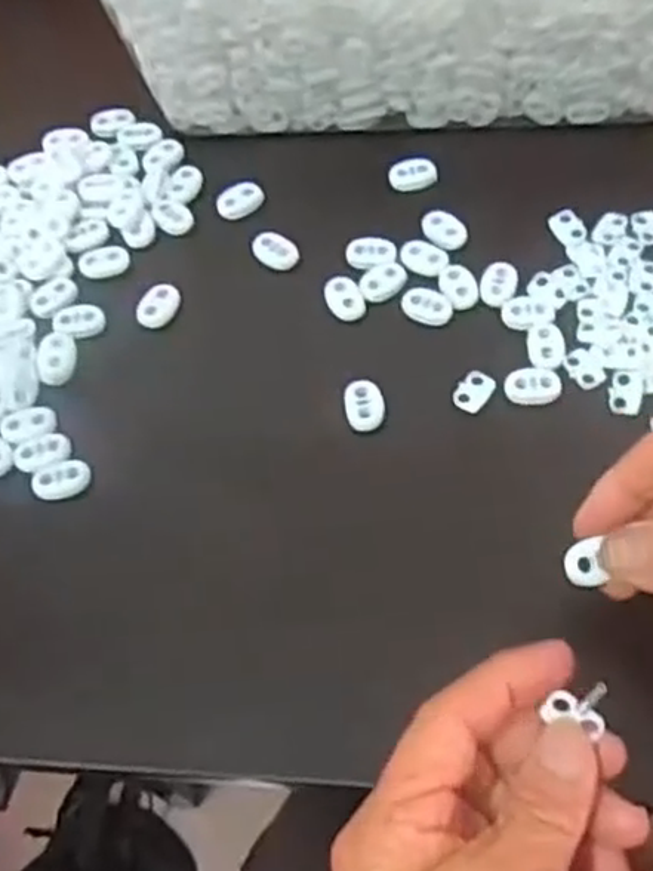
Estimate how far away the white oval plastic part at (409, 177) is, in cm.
45.1
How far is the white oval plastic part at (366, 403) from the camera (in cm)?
38.6
